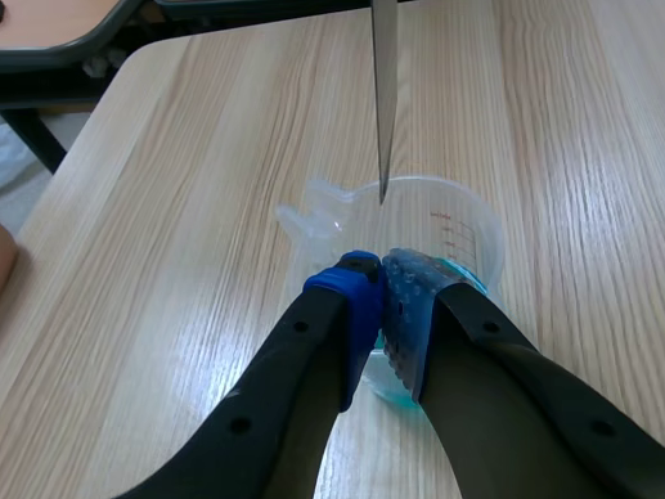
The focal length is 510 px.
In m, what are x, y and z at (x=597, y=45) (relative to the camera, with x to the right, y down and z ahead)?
(0.221, -0.170, 0.415)

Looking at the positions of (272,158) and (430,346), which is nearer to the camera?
(430,346)

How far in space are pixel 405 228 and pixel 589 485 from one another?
0.687 ft

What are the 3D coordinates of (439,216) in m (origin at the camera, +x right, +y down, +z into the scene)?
(0.054, -0.016, 0.253)

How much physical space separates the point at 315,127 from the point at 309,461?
1.240 ft

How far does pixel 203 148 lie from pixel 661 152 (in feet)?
1.171

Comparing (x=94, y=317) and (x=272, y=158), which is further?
(x=272, y=158)

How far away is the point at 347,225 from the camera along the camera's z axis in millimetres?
261

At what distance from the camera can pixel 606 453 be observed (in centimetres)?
6.1

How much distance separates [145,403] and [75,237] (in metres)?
0.180

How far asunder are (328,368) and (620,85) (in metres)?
0.391

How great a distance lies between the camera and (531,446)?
71 mm

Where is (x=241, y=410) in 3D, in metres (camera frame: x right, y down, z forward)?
(-0.013, 0.022, 0.070)

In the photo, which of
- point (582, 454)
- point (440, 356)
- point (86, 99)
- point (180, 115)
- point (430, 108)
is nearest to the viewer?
point (582, 454)

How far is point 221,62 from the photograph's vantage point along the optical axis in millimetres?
539

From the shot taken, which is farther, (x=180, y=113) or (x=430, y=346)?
(x=180, y=113)

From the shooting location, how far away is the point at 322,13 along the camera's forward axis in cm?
60.6

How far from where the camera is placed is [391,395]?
26.0 centimetres

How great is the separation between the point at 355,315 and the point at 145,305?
285 mm

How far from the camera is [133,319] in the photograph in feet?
1.149

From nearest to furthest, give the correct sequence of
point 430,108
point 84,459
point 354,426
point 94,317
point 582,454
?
point 582,454
point 354,426
point 84,459
point 94,317
point 430,108

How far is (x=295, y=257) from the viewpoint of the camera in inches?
13.82

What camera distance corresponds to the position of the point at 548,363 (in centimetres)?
7.9
